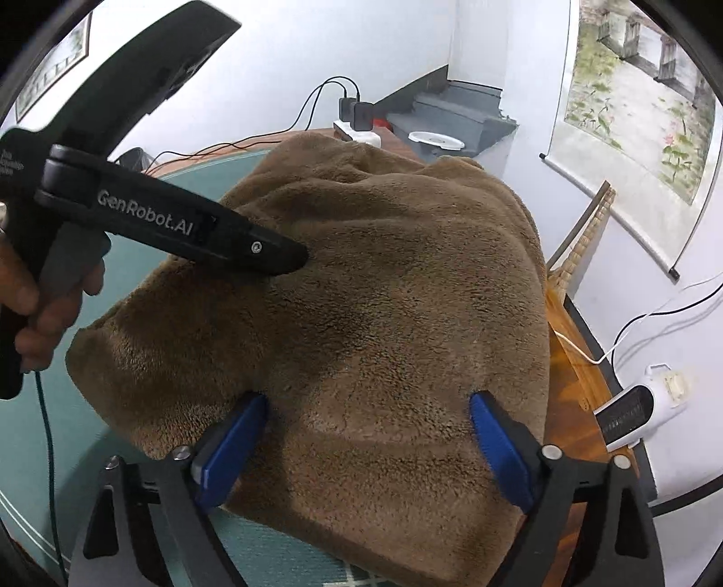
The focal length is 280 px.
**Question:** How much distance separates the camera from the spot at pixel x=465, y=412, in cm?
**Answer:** approx. 10.0 centimeters

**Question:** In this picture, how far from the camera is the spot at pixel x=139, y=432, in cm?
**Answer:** approx. 8.6 centimeters

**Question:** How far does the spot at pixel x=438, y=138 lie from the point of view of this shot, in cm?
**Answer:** approx. 120.1 centimeters

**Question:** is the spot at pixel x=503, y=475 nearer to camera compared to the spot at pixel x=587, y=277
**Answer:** yes

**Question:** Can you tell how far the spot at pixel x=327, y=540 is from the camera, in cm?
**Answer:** approx. 7.9 centimeters

